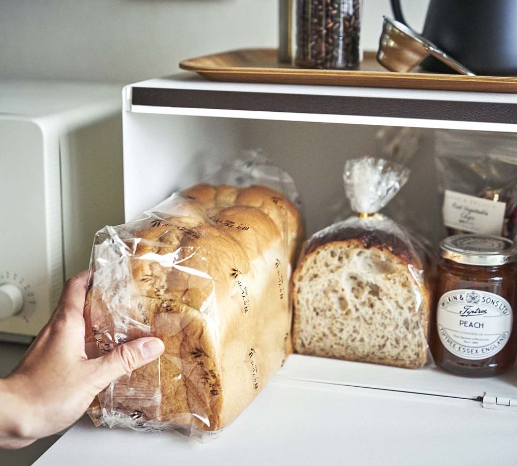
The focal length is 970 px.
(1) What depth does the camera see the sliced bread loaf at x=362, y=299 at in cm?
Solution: 80.4 centimetres
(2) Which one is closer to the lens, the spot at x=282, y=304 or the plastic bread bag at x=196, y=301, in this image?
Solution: The plastic bread bag at x=196, y=301
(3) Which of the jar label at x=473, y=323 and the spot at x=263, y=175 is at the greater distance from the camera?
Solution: The spot at x=263, y=175
